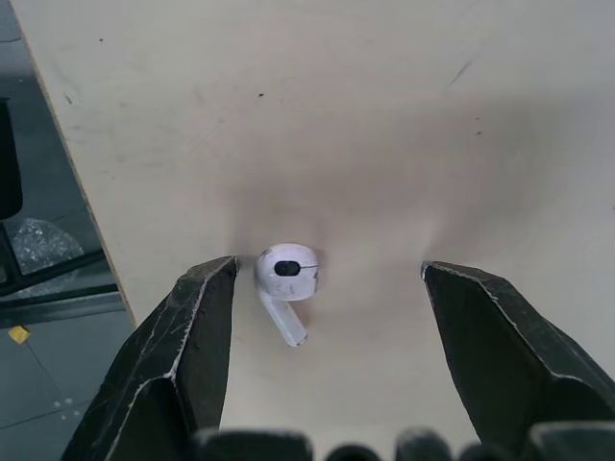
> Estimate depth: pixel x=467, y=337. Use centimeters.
It's roughly 8.2 cm from the lens.
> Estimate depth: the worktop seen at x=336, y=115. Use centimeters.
It's roughly 9.7 cm from the lens.
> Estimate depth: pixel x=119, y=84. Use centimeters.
It's roughly 9.2 cm from the lens.
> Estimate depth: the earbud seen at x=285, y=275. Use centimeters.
It's roughly 10.4 cm from the lens.
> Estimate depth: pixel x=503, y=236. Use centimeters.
It's roughly 10.6 cm from the lens.
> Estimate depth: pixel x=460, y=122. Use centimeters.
It's roughly 9.7 cm from the lens.
